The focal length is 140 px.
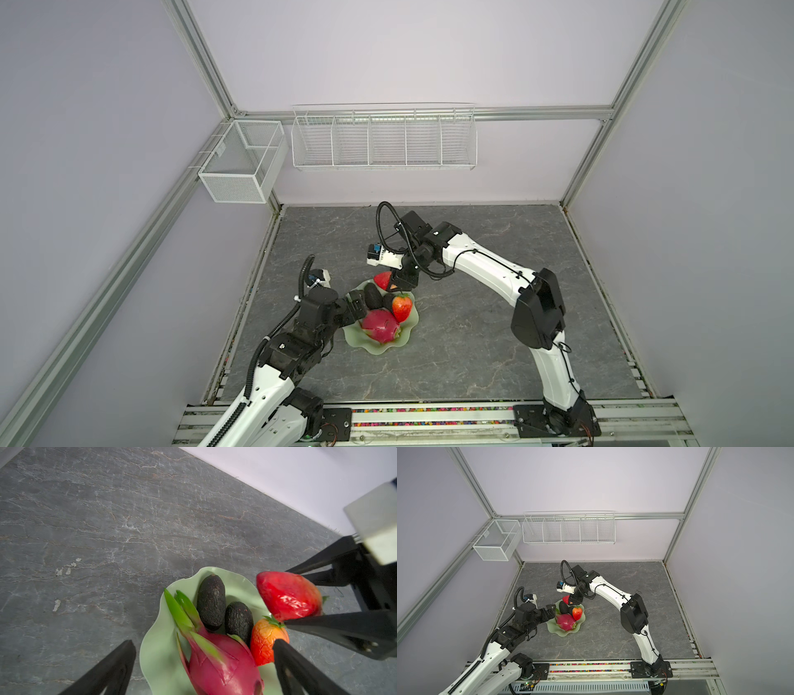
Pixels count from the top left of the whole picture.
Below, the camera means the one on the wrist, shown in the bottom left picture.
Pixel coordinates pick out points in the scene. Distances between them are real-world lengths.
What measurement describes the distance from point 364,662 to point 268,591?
1.676 ft

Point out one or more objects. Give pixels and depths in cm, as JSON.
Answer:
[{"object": "avocados", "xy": [211, 601], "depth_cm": 21.3}]

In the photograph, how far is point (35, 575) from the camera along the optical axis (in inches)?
7.81

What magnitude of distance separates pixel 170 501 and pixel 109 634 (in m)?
0.283

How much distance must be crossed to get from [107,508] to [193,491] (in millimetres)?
214

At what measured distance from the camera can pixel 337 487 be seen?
50.9 centimetres

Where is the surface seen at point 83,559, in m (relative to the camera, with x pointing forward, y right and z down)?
(0.227, -0.190, -0.013)

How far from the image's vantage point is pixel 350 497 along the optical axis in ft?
1.750

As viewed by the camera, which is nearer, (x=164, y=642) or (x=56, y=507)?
(x=164, y=642)

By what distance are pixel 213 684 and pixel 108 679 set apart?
0.127m

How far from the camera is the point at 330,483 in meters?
0.498

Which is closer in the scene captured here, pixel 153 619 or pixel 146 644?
pixel 146 644

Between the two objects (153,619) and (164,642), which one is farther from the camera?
(153,619)

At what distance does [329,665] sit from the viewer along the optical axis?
1.112 ft

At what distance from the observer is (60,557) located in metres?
0.217

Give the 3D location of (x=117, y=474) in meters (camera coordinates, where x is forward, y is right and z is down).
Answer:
(0.310, -0.185, -0.198)

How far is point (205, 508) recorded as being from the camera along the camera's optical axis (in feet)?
1.229

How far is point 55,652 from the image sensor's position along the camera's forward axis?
7.05 inches
